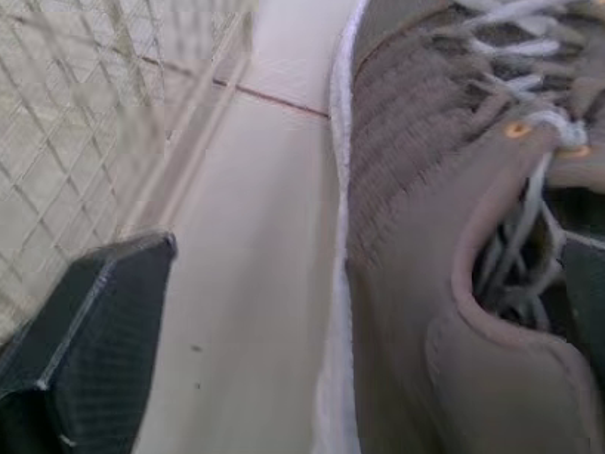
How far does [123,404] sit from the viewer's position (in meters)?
0.078

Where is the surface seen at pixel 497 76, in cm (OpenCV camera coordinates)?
(4.6, -3.6, 13.6)

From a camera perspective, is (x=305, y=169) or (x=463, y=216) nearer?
(x=463, y=216)

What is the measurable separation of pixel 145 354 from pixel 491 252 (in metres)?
0.062

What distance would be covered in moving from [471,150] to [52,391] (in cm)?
8.6

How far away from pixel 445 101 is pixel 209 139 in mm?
116

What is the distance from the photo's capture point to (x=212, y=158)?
8.69 inches

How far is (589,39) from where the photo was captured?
153 mm

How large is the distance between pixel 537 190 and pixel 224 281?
119 millimetres

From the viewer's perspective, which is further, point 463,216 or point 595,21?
point 595,21

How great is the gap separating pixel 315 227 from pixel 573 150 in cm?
11.0

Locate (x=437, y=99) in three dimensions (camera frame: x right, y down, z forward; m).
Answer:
(0.031, -0.029, 0.133)

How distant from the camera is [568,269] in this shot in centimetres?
9.2

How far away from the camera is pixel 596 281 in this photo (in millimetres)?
85

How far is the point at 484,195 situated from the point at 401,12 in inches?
3.13

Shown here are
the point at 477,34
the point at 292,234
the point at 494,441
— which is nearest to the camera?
the point at 494,441

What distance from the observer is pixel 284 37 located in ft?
0.826

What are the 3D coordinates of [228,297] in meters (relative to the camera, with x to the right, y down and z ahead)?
(-0.025, 0.024, 0.194)

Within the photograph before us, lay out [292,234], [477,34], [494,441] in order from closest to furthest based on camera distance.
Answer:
1. [494,441]
2. [477,34]
3. [292,234]

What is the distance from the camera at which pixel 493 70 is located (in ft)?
0.450

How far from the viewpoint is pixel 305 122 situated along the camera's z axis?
0.759 ft

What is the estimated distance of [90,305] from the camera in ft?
0.234

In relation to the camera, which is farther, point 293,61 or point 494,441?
point 293,61
